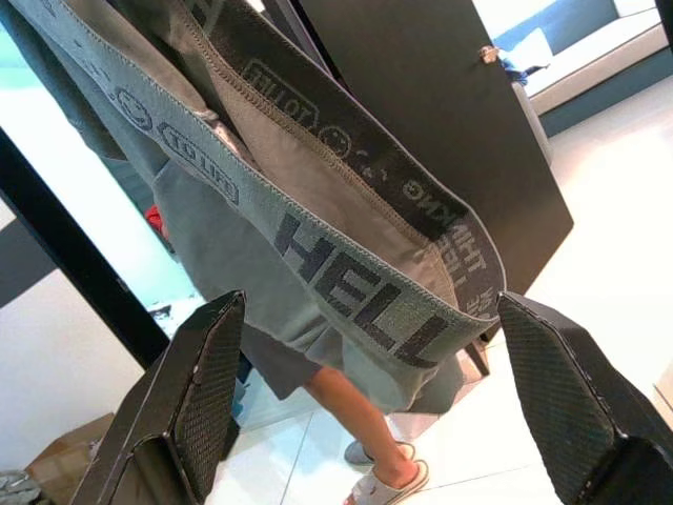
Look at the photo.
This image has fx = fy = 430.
Please tell me the depth of the spot at column 645, row 413 as seen from the camera.

6.9 centimetres

Please tell me the depth of the spot at column 578, row 358 as seen from the camera.

7.9 centimetres

Please tell me the depth of the spot at column 538, row 424 as seen from the camera.

9.0 centimetres

Please tell me the depth of the spot at column 573, row 392 as seen from the camera.

7.8 centimetres

Please tell me the depth of the spot at column 158, row 432 as seen from the camera.

6.6 centimetres

Please tell me the depth of the spot at column 194, row 472 as seen from the camera.

7.3 centimetres

